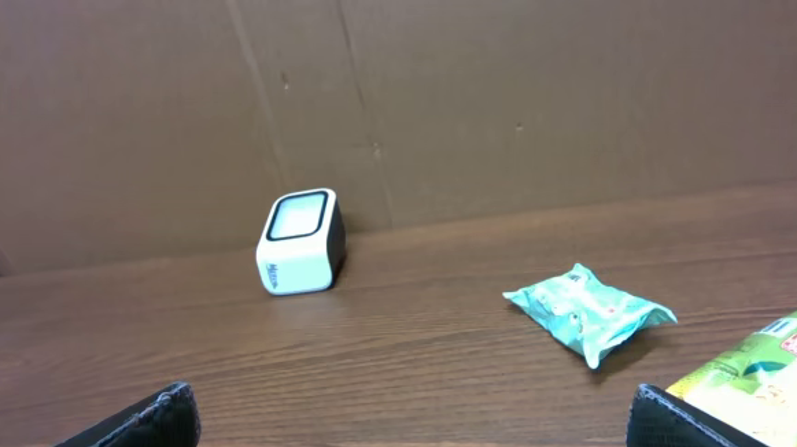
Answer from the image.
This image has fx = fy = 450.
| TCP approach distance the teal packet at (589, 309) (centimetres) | 23.4 |
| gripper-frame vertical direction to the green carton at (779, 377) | down |
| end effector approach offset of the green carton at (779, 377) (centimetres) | 12.2 |
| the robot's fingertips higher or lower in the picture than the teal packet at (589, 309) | lower |
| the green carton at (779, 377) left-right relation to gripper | right |
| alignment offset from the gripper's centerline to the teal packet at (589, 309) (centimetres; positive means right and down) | +14.3, +12.5 |
